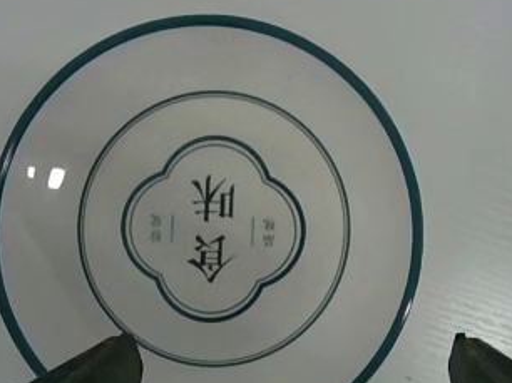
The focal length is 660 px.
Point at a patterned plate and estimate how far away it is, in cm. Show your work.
Pixel: (204, 193)
Opposite edges: (32, 104), (384, 357)
Span in pixels = sqrt((384 - 32)^2 + (357 - 104)^2) = 433 px
Real span: about 18.9 cm
Distance = focal length * real span / span in pixels = 660 * 18.9 / 433 = 28.8 cm
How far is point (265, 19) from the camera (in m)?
0.288
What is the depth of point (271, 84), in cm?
28.4
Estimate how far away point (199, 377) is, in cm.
28.1
